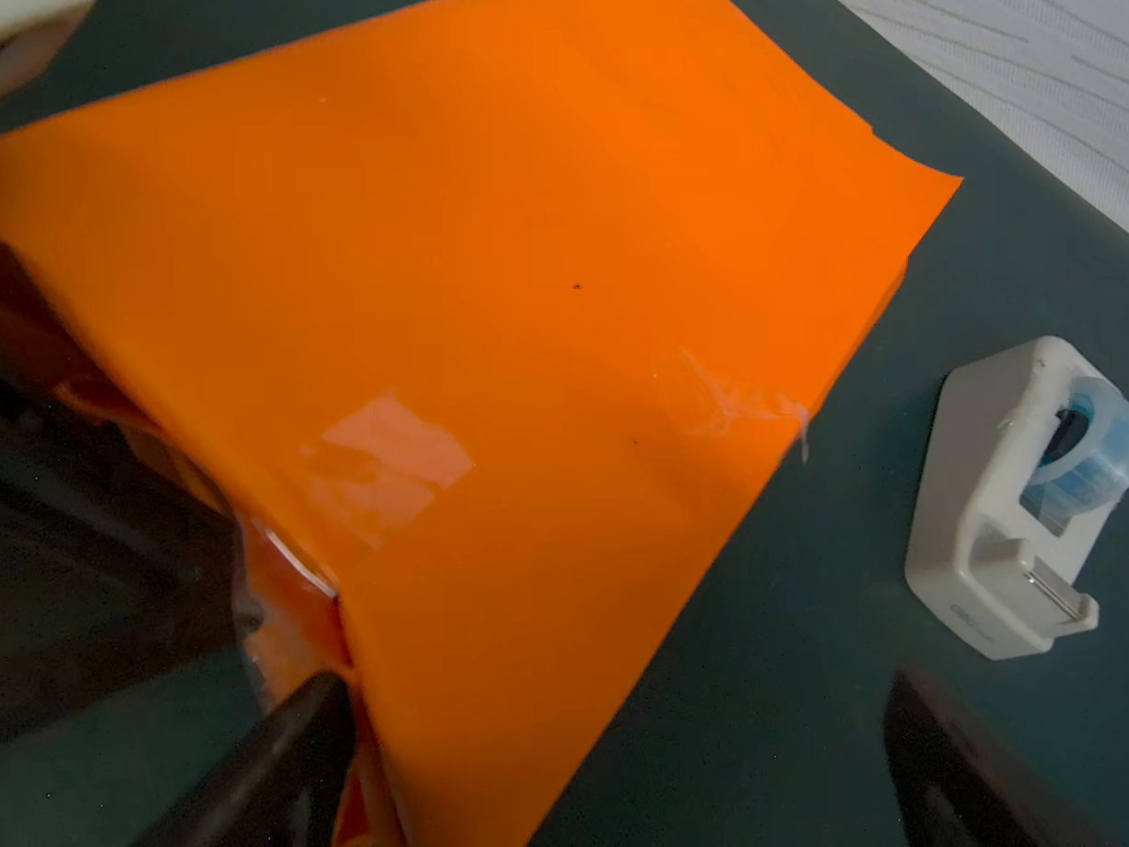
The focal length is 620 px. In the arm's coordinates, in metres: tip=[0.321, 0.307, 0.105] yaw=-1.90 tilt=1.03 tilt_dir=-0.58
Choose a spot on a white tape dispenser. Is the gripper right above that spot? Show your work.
White tape dispenser: pixel (1020, 496)
Where the gripper would land: (470, 719)
Error right in the image: about 0.210 m
Error up in the image: about 0.077 m
Image right, in the arm's axes = (cos(yaw), sin(yaw)) = (cos(-1.90), sin(-1.90)) = (-0.323, -0.946)
Image up, in the arm's axes = (-sin(yaw), cos(yaw)) = (0.946, -0.323)
Move = error right * image right + error up * image up = 0.210 * (-0.323, -0.946) + 0.077 * (0.946, -0.323) = (0.005, -0.224) m
Target = tip + move = (0.321, 0.307) + (0.005, -0.224) = (0.326, 0.083) m
Length of the move = sqrt(0.005^2 + (-0.224)^2) = 0.224 m
Lined up (within 0.02 m)? 0.224 >= 0.02, so no
